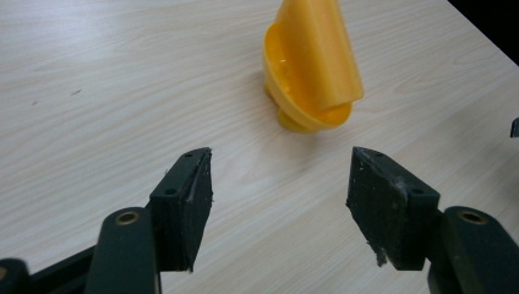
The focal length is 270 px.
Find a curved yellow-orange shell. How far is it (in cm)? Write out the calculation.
Location: (312, 67)
Edges: (265, 75), (352, 53)
Apparent size = √((352 - 265)² + (75 - 53)²) = 90 px
Actual size ≈ 7.6 cm
Depth = focal length · actual size / apparent size = 270 · 7.6 / 90 = 22.8 cm
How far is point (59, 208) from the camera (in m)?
0.202
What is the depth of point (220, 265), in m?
0.212
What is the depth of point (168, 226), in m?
0.070
